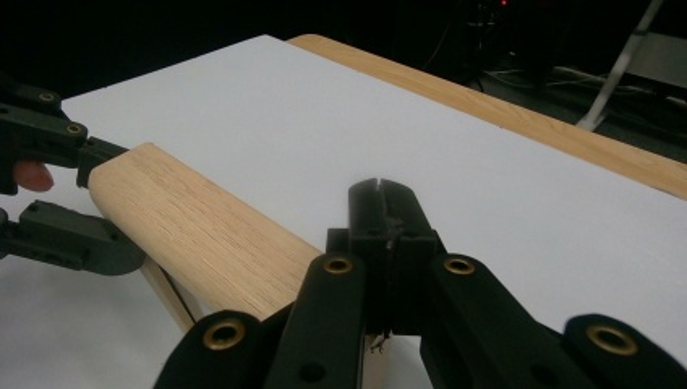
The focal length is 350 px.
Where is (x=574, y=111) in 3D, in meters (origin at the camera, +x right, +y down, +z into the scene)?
(1.052, -0.377, 1.589)

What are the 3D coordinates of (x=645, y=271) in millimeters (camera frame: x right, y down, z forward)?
(209, 54, 241)

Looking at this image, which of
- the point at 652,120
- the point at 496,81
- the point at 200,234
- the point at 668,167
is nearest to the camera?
the point at 200,234

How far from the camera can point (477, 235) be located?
0.869ft

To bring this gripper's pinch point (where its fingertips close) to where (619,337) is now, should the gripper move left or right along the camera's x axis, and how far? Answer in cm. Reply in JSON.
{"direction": "right", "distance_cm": 3.3}

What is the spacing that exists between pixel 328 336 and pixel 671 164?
46.1 centimetres

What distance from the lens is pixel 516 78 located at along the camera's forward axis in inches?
71.69

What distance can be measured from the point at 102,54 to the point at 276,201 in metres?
0.79

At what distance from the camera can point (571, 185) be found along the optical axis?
1.001ft

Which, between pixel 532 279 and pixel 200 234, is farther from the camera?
pixel 532 279

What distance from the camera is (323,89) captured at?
43.3 cm

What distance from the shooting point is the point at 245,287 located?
0.332 feet

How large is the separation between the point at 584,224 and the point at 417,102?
21.3 centimetres

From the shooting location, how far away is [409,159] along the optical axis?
0.33m

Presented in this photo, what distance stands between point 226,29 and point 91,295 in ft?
3.31

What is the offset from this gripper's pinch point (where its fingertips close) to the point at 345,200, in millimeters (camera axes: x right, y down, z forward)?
(-6, -1, 180)

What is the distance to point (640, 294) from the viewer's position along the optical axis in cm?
22.9

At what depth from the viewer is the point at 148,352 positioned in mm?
201

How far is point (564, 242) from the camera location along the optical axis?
260 mm

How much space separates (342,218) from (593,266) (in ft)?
0.59

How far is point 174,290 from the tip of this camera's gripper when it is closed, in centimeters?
11.0

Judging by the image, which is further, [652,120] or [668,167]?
[652,120]

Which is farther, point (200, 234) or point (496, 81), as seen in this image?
point (496, 81)

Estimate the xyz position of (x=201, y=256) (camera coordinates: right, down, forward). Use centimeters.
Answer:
(-4.3, 1.9, 10.8)

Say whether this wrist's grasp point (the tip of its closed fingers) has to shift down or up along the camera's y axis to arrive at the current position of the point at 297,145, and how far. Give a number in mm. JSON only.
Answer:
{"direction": "up", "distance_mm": 55}

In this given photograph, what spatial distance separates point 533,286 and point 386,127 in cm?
20.8

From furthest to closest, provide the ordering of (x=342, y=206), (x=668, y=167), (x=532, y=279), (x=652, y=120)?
(x=652, y=120)
(x=668, y=167)
(x=342, y=206)
(x=532, y=279)
